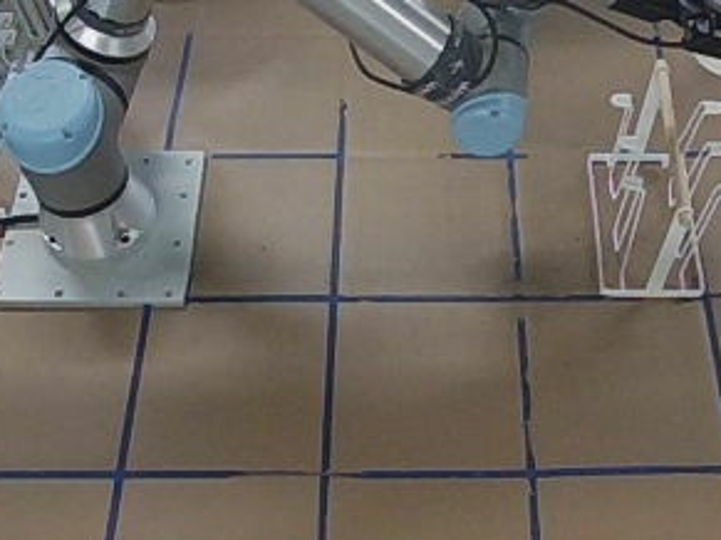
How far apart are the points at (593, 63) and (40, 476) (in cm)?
96.8
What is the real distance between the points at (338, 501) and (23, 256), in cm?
53.7
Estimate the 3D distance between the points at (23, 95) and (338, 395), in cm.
49.6
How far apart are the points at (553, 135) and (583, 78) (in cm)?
12.2
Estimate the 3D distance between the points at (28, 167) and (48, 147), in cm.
4.9
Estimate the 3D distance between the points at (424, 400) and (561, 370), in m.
0.172
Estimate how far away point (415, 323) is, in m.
1.158
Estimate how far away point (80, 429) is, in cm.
109.0
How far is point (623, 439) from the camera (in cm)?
107.8
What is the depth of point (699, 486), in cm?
105.1
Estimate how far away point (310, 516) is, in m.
1.036
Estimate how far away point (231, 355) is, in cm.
114.3
